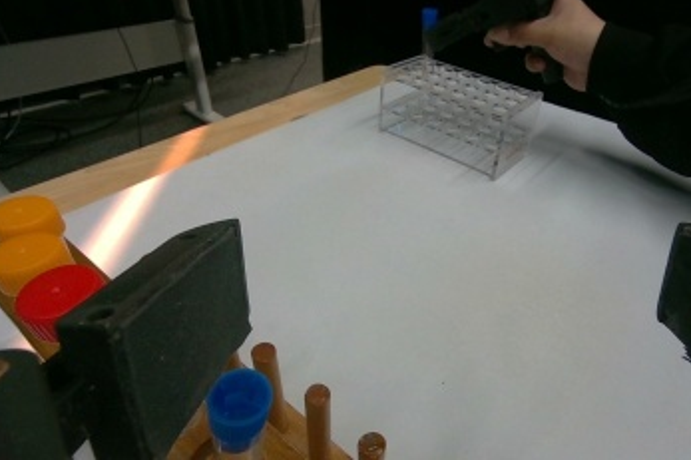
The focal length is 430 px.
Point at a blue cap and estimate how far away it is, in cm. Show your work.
Pixel: (239, 393)
Opposite edges: (208, 410), (267, 410)
Apparent span = 267 - 208 = 59 px
Physical span ~ 2.0 cm
Depth = focal length * physical span / apparent span = 430 * 2.0 / 59 = 14.6 cm
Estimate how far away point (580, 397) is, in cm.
25.7
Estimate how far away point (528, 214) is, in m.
0.401
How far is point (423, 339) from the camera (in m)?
0.281
